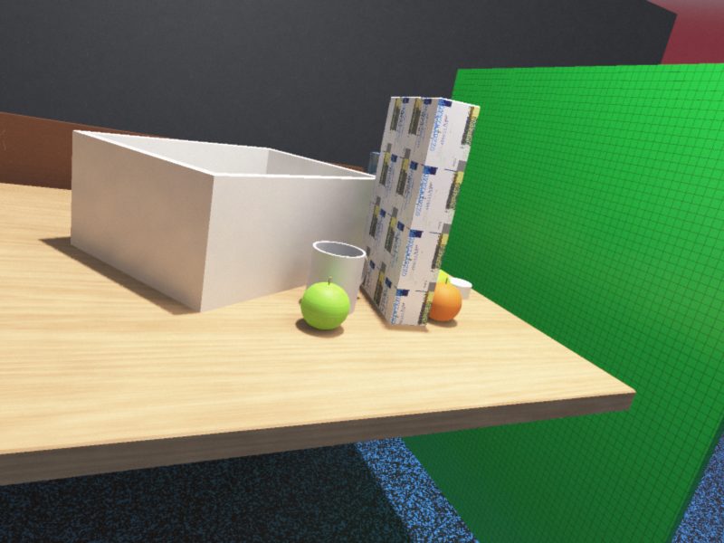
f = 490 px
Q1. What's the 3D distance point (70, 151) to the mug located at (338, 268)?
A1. 81.0 cm.

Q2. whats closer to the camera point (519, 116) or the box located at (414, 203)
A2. The box located at (414, 203).

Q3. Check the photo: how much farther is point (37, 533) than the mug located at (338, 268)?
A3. 34.2 cm.

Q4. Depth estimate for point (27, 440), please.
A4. 35.0 cm.

